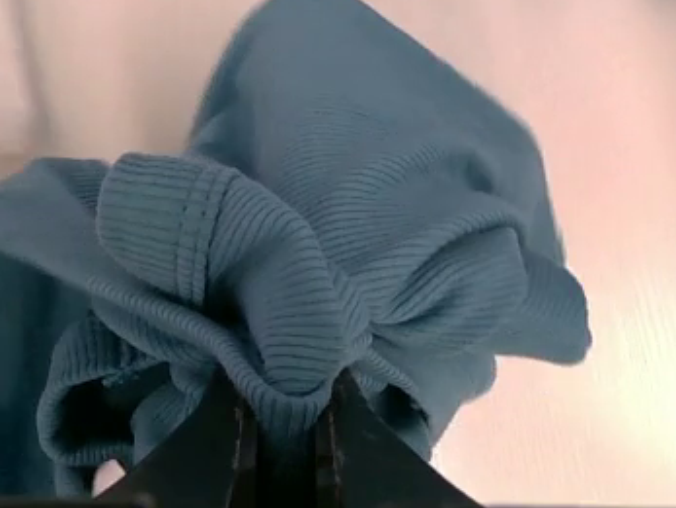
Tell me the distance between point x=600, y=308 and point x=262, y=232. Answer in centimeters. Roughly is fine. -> 34cm
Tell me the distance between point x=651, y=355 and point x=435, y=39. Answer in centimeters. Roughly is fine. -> 21cm
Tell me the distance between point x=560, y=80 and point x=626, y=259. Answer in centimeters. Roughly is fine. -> 11cm
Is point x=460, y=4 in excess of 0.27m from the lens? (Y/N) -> Y
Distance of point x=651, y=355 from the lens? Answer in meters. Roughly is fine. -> 0.43m
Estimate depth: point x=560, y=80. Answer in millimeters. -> 438mm
